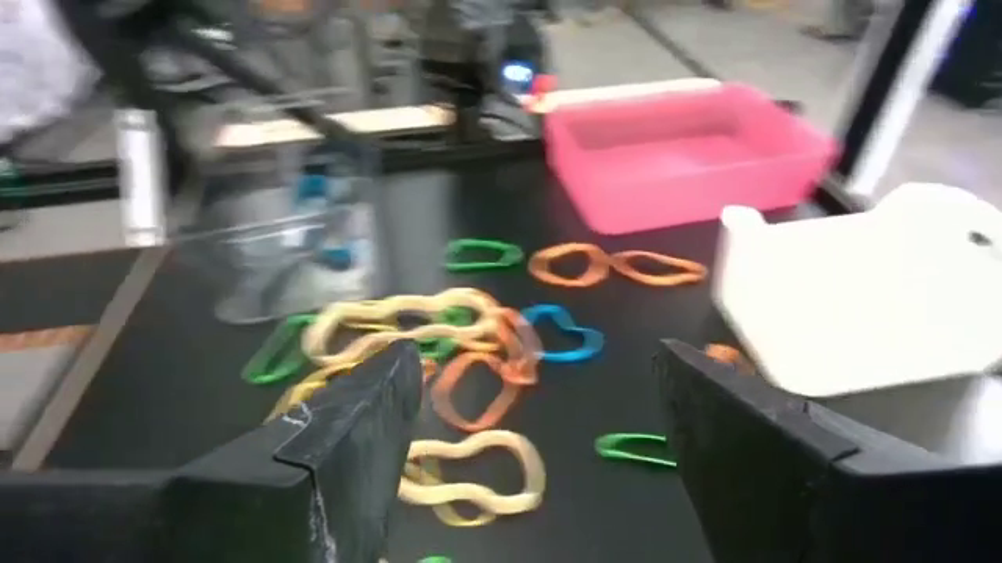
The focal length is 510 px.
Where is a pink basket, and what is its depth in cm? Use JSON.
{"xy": [674, 155], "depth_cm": 62.4}
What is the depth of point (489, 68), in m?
0.590
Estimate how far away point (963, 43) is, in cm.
241.4
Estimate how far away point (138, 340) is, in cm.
44.2
